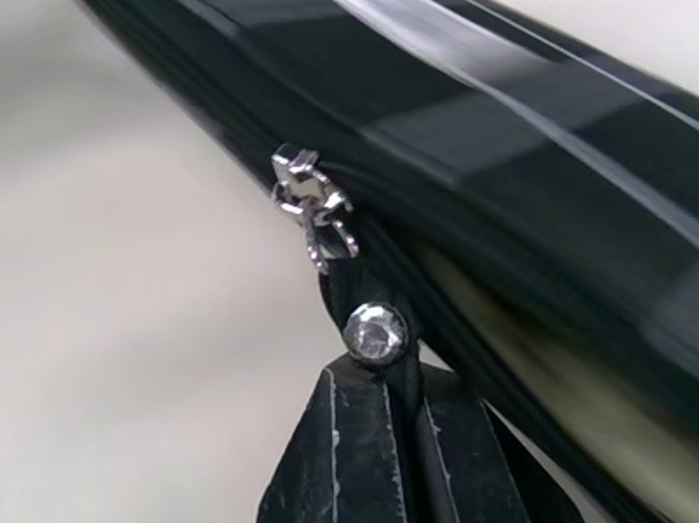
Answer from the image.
- What's the range from the camera to the silver slider @ (315, 207)? Reply in plain English.
- About 9.3 centimeters.
- Of the surface at (298, 72) and the surface at (346, 440), which is a longer way from the camera? Reply in plain English.
- The surface at (298, 72) is the farther one.
- Estimate the distance from the camera to the surface at (292, 155). Reply in plain English.
- 9.7 centimeters from the camera.
